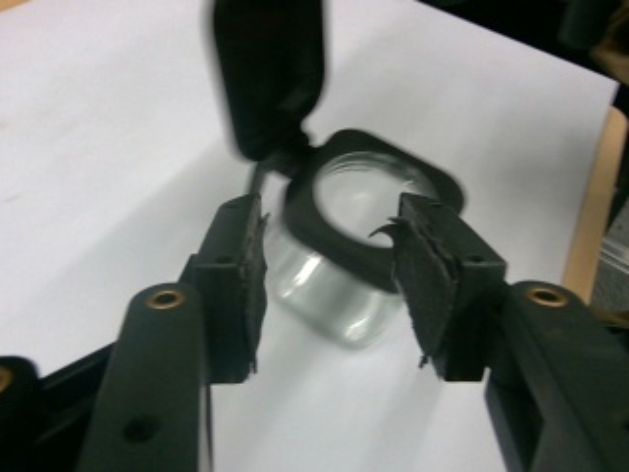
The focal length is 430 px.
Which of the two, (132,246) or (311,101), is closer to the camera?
(311,101)

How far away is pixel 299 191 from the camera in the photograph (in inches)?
7.49

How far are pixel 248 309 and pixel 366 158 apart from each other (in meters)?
0.148

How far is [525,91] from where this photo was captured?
42.9 centimetres

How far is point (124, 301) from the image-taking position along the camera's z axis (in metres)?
0.230

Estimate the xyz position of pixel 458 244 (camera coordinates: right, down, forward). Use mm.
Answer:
(28, 2, 83)

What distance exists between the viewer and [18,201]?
0.830 feet

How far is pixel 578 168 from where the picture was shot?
1.209 ft

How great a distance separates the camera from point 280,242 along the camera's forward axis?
271mm

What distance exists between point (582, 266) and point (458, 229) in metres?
0.268

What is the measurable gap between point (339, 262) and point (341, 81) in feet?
0.839

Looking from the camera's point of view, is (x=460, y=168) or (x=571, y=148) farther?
(x=571, y=148)

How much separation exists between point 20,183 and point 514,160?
1.203 feet

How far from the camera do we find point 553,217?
32.7 cm

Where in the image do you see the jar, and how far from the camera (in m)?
(346, 266), 0.178 m

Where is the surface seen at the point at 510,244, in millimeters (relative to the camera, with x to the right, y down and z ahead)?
(137, 6, 303)

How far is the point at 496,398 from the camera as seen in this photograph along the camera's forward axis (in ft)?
0.244

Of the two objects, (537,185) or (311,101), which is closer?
(311,101)
